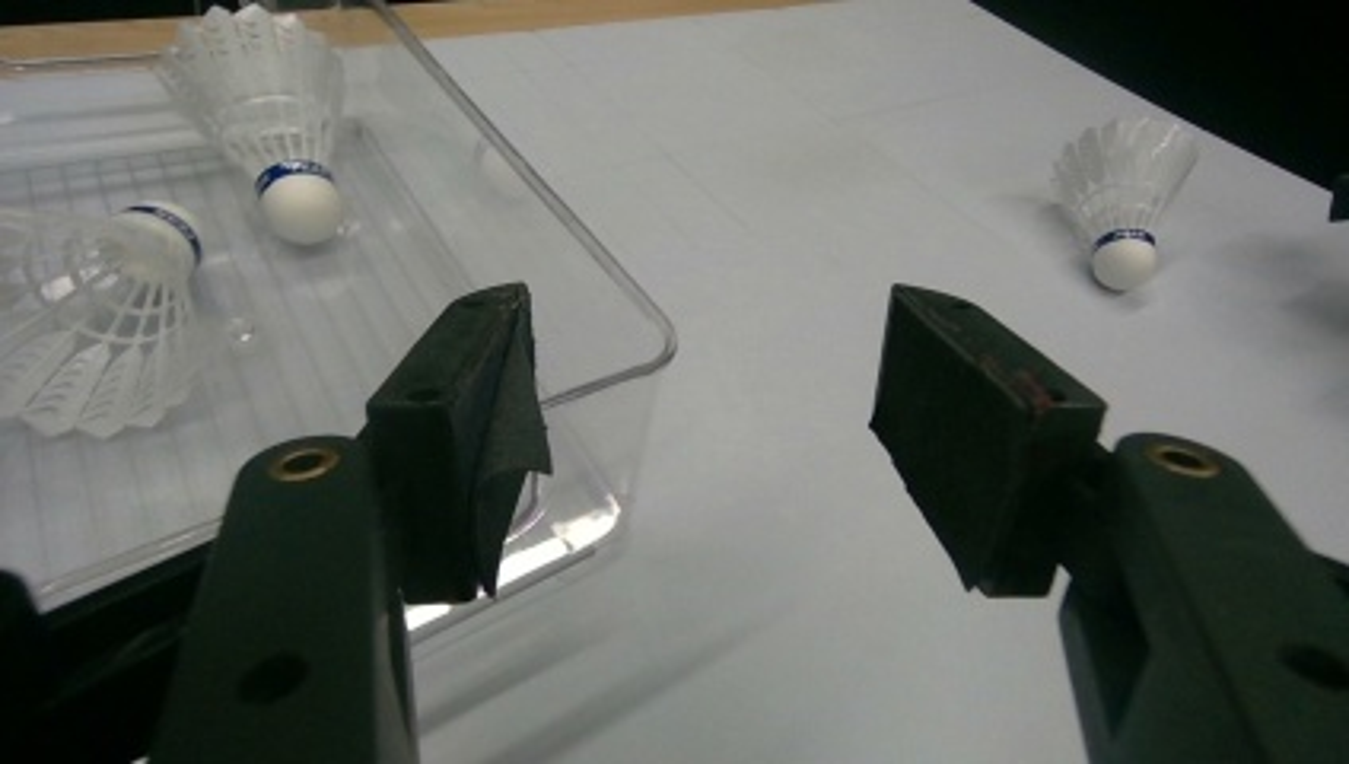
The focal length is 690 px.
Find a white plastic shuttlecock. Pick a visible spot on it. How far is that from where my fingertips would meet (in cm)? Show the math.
Where the fingertips would meet: at (706, 353), depth ≈ 10.8 cm
White plastic shuttlecock: at (1121, 170), depth ≈ 32.9 cm
Ahead = object depth - fingertip depth = 32.9 - 10.8 = 22.1 cm
Right of the fingertips ≈ 20.9 cm
Down from the fingertips ≈ -9.7 cm
Distance = sqrt(ahead^2 + right^2 + down^2) = sqrt(22.1^2 + 20.9^2 + (-9.7)^2) = 31.9 cm
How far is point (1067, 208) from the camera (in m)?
0.363
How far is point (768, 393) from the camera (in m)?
0.249
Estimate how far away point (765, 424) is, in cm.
23.8
